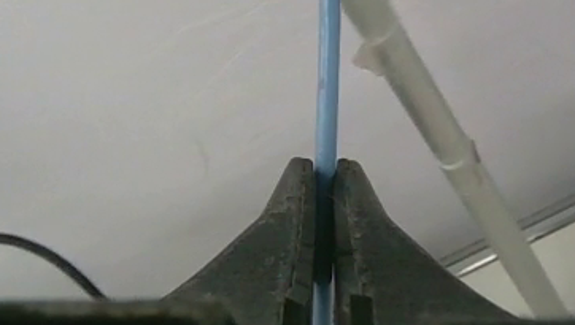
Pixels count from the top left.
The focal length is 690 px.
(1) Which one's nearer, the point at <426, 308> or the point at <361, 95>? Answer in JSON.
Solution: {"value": "point at <426, 308>"}
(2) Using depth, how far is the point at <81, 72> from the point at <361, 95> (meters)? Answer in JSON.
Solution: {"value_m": 0.246}
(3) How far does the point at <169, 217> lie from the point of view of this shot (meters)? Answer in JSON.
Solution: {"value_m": 0.706}
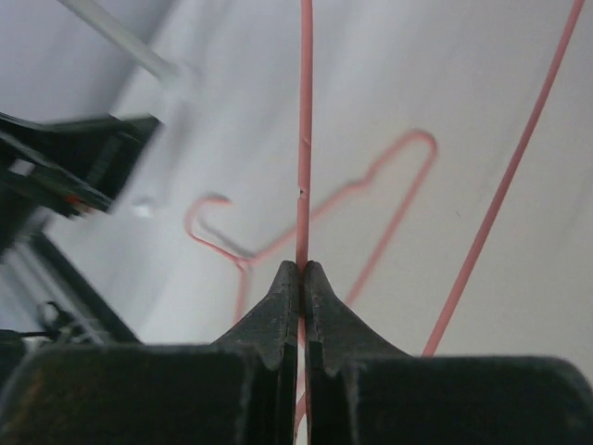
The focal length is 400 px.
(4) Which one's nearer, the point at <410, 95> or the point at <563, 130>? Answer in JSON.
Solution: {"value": "point at <563, 130>"}
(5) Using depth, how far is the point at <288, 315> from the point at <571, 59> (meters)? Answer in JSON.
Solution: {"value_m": 0.362}
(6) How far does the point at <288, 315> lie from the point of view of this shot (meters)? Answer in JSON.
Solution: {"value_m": 0.093}
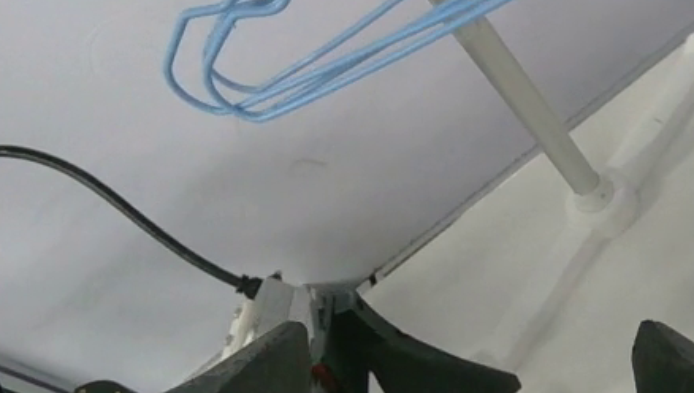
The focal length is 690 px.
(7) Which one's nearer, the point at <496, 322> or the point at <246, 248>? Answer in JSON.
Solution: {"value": "point at <496, 322>"}
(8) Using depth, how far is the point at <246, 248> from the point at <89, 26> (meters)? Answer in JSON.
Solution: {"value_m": 0.271}
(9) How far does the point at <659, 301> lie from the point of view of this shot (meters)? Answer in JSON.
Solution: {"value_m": 0.484}
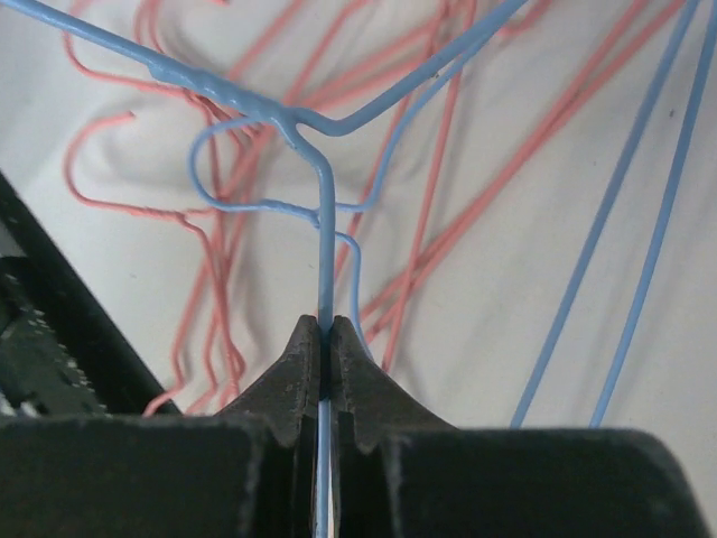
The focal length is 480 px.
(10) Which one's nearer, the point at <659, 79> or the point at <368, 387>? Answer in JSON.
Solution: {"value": "point at <368, 387>"}
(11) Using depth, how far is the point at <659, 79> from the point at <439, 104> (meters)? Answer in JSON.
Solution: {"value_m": 0.097}
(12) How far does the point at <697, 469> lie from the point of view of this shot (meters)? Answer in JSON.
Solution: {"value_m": 0.222}
